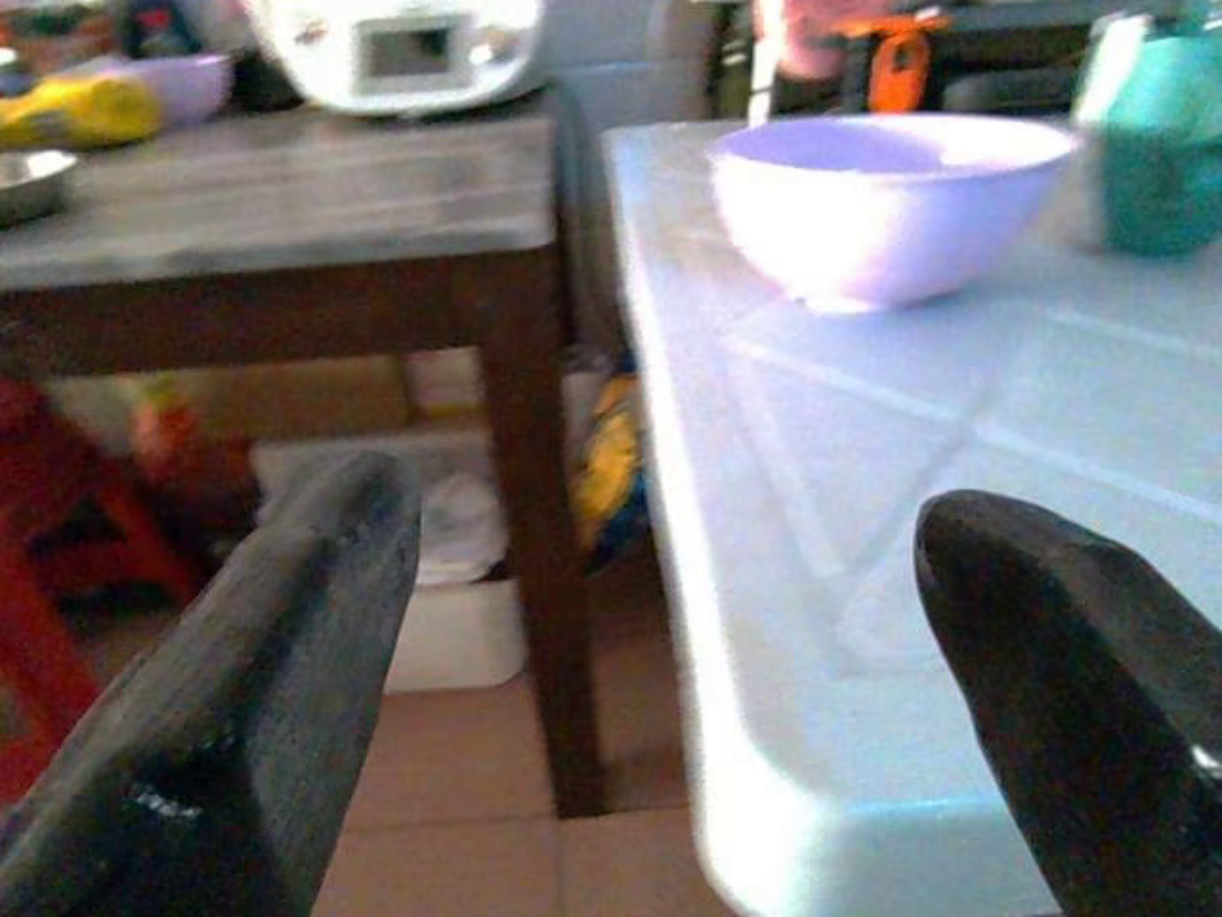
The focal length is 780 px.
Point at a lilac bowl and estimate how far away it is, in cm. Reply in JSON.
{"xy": [863, 211], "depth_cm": 27.7}
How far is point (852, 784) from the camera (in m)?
0.142
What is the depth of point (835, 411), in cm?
26.1
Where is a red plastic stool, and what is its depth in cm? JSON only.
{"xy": [52, 472], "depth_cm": 85.9}
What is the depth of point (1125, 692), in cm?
6.3
